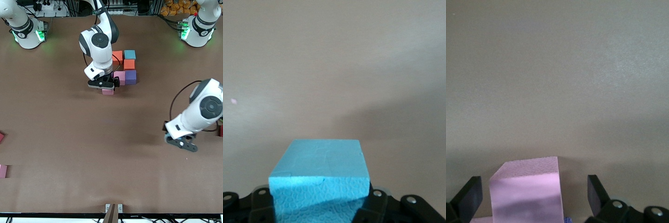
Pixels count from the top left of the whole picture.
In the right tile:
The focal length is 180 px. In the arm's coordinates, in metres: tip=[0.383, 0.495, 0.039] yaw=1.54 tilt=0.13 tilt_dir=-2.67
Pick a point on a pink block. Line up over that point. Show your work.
Pink block: pixel (525, 186)
Going straight down, the gripper lands at: (535, 177)
Gap right in the picture ≈ -0.006 m
Gap up in the picture ≈ -0.001 m
Picture right, in the arm's axes = (cos(yaw), sin(yaw)) = (cos(1.54), sin(1.54)) = (0.031, 1.000)
Picture up, in the arm's axes = (-sin(yaw), cos(yaw)) = (-1.000, 0.031)
Move = gap right · picture right + gap up · picture up = -0.006 · (0.031, 1.000) + (-0.001) · (-1.000, 0.031) = (0.001, -0.006) m
New position = tip + move = (0.383, 0.495) + (0.001, -0.006) = (0.384, 0.489) m
Distance to move = √(0.001² + (-0.006)²) = 0.006 m
Already lined up (within 0.02 m)? 0.006 < 0.02, so yes
